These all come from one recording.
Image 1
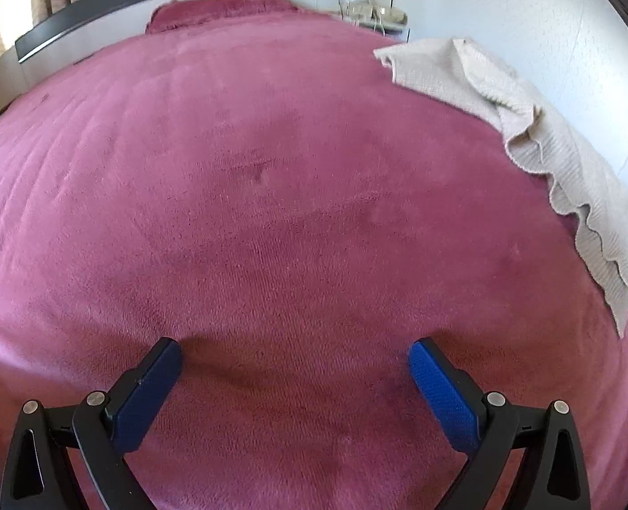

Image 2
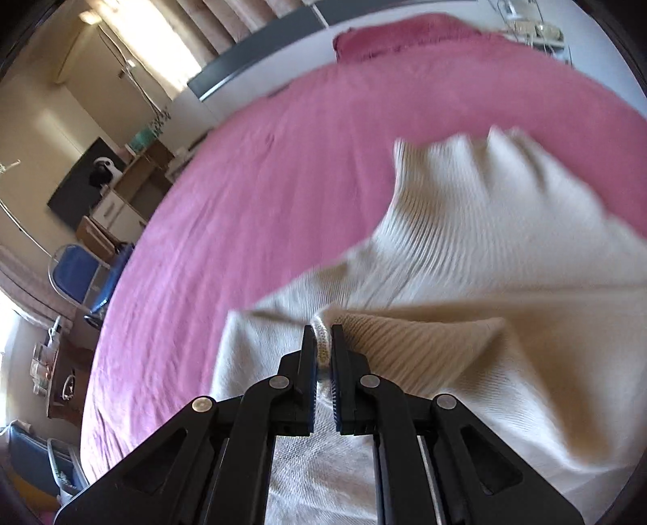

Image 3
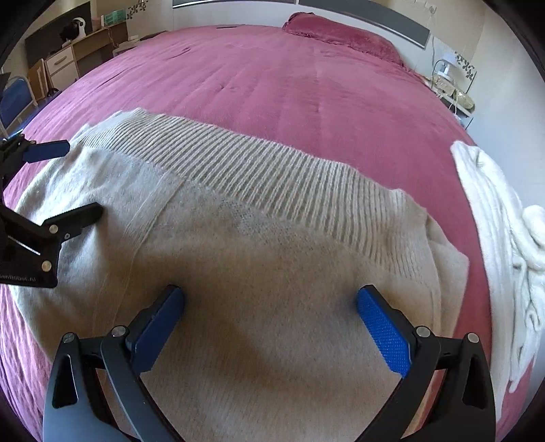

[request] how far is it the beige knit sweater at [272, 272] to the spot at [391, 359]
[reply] 3.0 in
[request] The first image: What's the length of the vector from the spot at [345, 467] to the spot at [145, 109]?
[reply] 12.7 in
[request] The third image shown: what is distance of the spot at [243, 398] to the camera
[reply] 3.3 in
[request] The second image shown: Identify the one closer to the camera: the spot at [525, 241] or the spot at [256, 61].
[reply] the spot at [525, 241]
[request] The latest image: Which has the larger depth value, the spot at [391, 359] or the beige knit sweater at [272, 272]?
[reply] the beige knit sweater at [272, 272]
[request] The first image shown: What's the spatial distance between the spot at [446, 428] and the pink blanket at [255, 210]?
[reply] 5.1 in
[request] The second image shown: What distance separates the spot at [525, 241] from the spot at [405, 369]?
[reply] 6.1 in
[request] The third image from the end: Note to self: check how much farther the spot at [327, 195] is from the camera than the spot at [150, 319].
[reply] 1.9 in
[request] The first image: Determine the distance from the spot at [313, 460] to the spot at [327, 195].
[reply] 5.0 in
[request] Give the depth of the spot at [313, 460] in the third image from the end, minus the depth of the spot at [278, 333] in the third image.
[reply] -1.0 in
